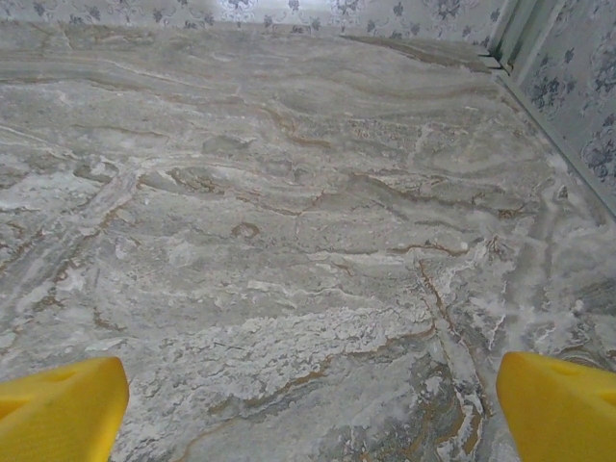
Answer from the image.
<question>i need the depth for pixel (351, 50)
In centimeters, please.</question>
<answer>36.9 centimeters.</answer>
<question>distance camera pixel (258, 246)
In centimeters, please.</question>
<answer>20.2 centimeters.</answer>
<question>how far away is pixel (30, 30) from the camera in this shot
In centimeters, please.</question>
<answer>34.0 centimeters.</answer>
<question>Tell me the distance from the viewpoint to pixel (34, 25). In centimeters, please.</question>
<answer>34.6 centimeters.</answer>
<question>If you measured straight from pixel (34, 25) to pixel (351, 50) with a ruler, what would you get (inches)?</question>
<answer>11.7 inches.</answer>
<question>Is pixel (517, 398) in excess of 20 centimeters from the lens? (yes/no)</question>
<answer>No.</answer>
